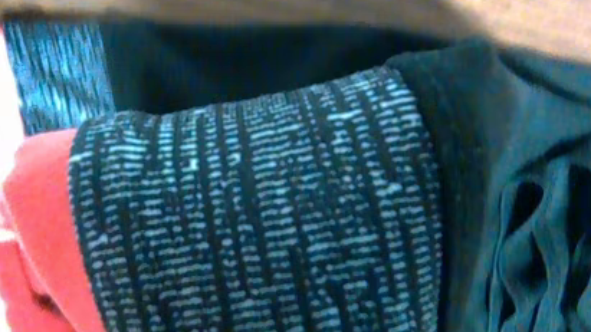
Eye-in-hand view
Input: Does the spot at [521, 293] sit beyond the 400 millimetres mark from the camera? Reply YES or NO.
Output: NO.
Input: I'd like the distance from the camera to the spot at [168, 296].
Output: 60 millimetres.
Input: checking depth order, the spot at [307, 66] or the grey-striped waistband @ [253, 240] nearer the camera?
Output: The grey-striped waistband @ [253, 240].
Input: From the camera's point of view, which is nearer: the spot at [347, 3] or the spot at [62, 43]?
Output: The spot at [62, 43].
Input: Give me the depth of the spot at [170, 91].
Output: 212 millimetres.
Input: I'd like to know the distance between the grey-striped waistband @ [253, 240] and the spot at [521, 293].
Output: 244 millimetres.
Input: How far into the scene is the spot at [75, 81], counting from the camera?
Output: 201 millimetres.
